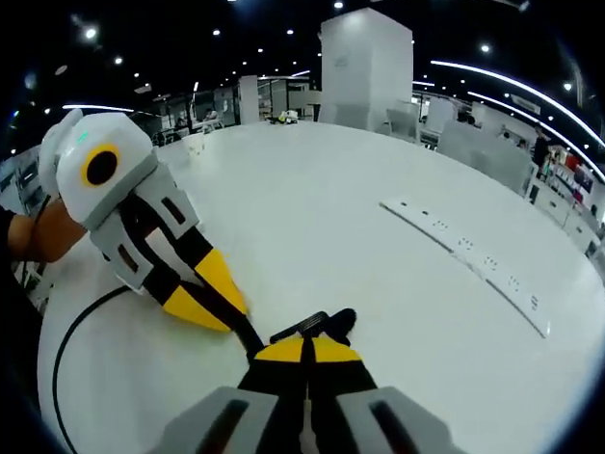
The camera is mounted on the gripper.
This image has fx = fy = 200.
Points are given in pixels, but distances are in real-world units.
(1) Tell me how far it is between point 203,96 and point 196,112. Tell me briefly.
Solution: My estimate is 56 cm.
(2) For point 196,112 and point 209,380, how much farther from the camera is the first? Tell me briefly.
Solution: Around 493 cm deeper.
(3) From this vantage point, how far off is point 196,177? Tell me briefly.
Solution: Around 40 cm.
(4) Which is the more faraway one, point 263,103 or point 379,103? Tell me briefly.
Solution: Point 263,103, I'd say.
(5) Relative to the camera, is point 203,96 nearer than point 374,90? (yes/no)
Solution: No.
